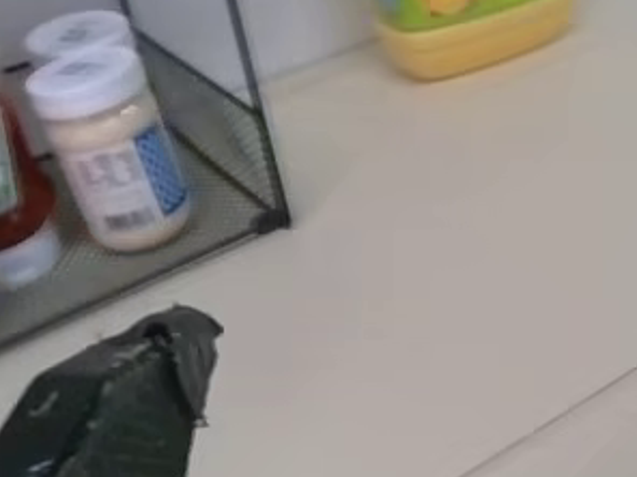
Range to the spot at pixel [341, 41] (cm)? A rough figure will do.
64 cm
Is the spot at pixel [261, 172] nearer the camera than the spot at pixel [138, 145], or is it the reverse?
the spot at pixel [138, 145]
How far off is the spot at pixel [69, 338] from whoever took this picture (cm)? A rough figure will do.
42 cm
I want the one farther from the camera, the spot at pixel [381, 473] or the spot at pixel [175, 353].
the spot at pixel [381, 473]
Depth of the spot at pixel [153, 211] from the viewer (cm)? A rough figure will do.
45 cm
